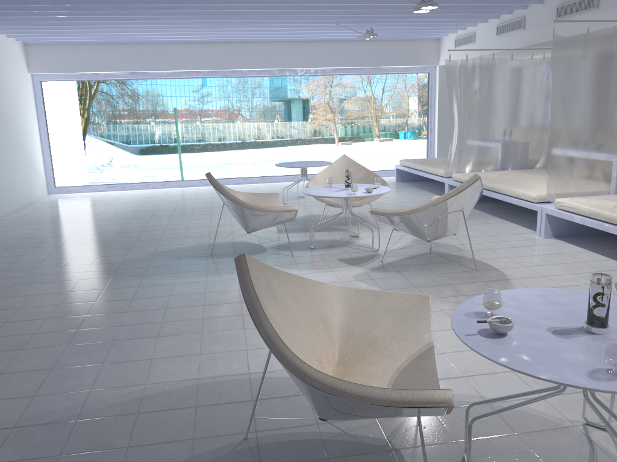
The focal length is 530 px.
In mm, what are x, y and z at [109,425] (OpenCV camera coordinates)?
(-832, 814, 2233)

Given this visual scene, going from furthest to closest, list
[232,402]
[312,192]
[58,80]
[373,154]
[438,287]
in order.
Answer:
[373,154], [58,80], [312,192], [438,287], [232,402]

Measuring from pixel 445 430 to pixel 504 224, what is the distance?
4046 millimetres

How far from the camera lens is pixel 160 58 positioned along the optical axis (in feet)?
29.3

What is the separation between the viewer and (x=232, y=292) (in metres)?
3.85

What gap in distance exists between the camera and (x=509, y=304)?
1.98m

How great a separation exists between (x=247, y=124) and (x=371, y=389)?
33.0 feet

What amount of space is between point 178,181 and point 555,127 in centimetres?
652

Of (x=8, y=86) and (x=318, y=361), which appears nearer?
(x=318, y=361)

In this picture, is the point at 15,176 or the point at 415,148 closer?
the point at 15,176

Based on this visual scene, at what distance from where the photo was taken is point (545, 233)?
16.7 feet

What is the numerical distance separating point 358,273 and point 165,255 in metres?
1.85

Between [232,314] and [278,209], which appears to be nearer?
[232,314]

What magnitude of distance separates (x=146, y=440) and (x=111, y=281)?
2.31 meters

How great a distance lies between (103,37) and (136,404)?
7.51 meters

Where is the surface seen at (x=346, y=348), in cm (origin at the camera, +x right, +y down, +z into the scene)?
(16, 48, 220)

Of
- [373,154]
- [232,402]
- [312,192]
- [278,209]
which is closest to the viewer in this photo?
[232,402]

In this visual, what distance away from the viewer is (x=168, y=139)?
1093 centimetres

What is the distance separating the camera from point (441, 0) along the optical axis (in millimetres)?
6347

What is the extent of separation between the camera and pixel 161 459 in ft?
6.55

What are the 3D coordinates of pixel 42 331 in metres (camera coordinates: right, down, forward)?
(-1.62, 0.61, 3.25)

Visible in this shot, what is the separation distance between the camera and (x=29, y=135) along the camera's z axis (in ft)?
27.9

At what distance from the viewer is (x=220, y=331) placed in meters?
3.17
